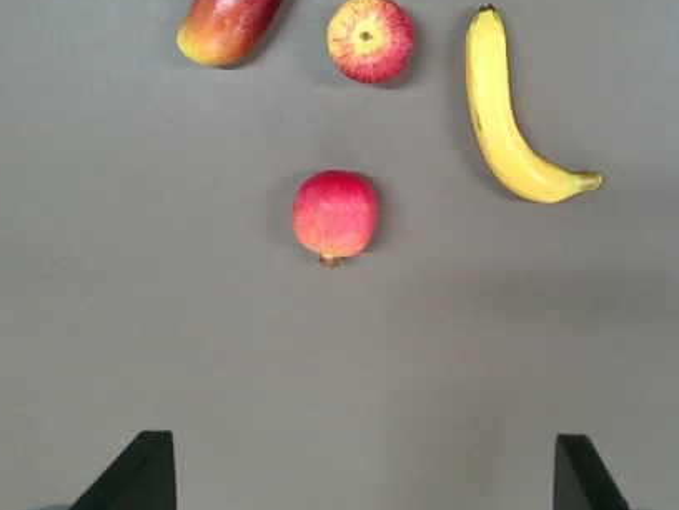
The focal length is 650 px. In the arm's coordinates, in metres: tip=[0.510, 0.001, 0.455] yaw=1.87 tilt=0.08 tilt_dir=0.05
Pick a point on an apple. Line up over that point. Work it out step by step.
Apple: pixel (371, 32)
Where the gripper would land: (403, 210)
Gap right in the picture ~ -0.023 m
Gap up in the picture ~ 0.158 m
Picture right, in the arm's axes = (cos(yaw), sin(yaw)) = (cos(1.87), sin(1.87)) = (-0.295, 0.956)
Picture up, in the arm's axes = (-sin(yaw), cos(yaw)) = (-0.956, -0.295)
Move = gap right * picture right + gap up * picture up = -0.023 * (-0.295, 0.956) + 0.158 * (-0.956, -0.295) = (-0.144, -0.069) m
New position = tip + move = (0.510, 0.001) + (-0.144, -0.069) = (0.366, -0.068) m
Distance to move = sqrt((-0.144)**2 + (-0.069)**2) = 0.160 m
Lined up before moving (within 0.02 m)? 0.160 >= 0.02, so no
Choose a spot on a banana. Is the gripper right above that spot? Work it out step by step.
Banana: pixel (530, 175)
Where the gripper would land: (403, 210)
Gap right in the picture ~ 0.113 m
Gap up in the picture ~ 0.035 m
Picture right, in the arm's axes = (cos(yaw), sin(yaw)) = (cos(1.87), sin(1.87)) = (-0.295, 0.956)
Picture up, in the arm's axes = (-sin(yaw), cos(yaw)) = (-0.956, -0.295)
Move = gap right * picture right + gap up * picture up = 0.113 * (-0.295, 0.956) + 0.035 * (-0.956, -0.295) = (-0.067, 0.098) m
New position = tip + move = (0.510, 0.001) + (-0.067, 0.098) = (0.443, 0.099) m
Distance to move = sqrt((-0.067)**2 + 0.098**2) = 0.119 m
Lined up (within 0.02 m)? 0.119 >= 0.02, so no
